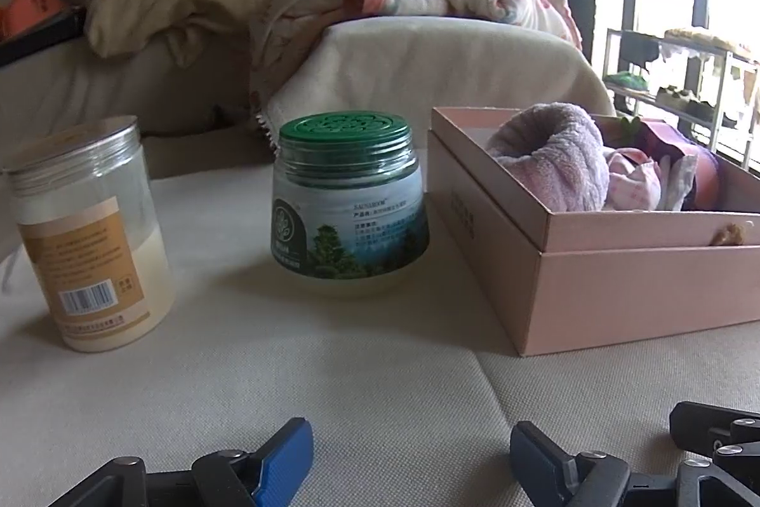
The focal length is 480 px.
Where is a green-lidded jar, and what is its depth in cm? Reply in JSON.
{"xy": [348, 204], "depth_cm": 20.4}
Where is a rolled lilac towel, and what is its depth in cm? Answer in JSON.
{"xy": [554, 152], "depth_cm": 19.7}
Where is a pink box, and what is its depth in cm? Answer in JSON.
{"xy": [662, 293], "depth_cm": 19.6}
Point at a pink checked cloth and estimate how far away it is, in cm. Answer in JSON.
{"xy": [637, 182], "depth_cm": 24.9}
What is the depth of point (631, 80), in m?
2.132
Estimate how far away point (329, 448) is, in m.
0.162
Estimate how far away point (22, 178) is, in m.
0.143
